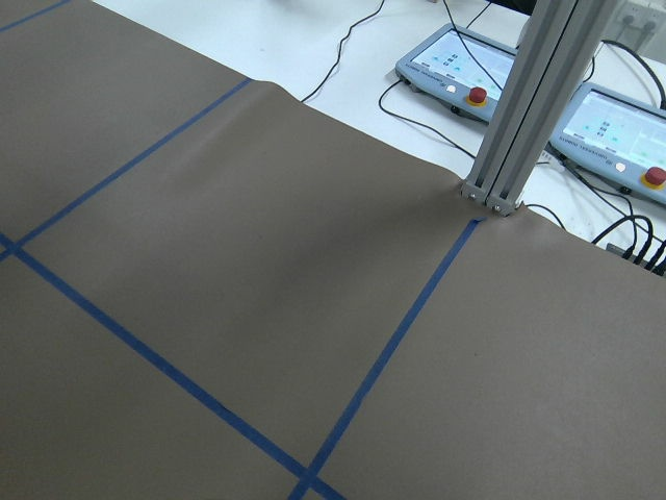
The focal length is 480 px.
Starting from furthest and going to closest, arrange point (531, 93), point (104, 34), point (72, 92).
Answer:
point (104, 34), point (72, 92), point (531, 93)

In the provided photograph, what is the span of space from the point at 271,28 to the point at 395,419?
0.870 m

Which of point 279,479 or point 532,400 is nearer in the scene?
point 279,479

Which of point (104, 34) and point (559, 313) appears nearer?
point (559, 313)

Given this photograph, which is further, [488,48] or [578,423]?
[488,48]

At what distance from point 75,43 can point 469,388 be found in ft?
2.549

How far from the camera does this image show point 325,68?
37.10 inches

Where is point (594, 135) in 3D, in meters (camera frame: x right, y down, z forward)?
(0.441, -0.190, 0.813)

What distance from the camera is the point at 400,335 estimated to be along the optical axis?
487 mm

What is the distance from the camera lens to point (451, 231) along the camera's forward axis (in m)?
0.572

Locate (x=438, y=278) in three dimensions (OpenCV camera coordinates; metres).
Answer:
(0.115, 0.033, 0.531)

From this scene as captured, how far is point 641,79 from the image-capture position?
96.7cm

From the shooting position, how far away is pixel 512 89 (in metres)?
0.475

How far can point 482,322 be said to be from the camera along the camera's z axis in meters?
0.501

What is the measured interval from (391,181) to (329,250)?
13.8 cm

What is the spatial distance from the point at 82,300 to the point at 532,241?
0.502m

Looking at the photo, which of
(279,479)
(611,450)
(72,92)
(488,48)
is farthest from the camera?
(488,48)

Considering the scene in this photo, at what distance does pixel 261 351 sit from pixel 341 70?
657 millimetres

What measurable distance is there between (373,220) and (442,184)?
112mm

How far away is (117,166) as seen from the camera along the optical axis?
60.9 cm

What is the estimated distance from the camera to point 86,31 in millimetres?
788

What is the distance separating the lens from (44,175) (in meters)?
0.594

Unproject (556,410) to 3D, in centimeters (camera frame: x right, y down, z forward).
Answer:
(20.7, 15.2, 44.8)
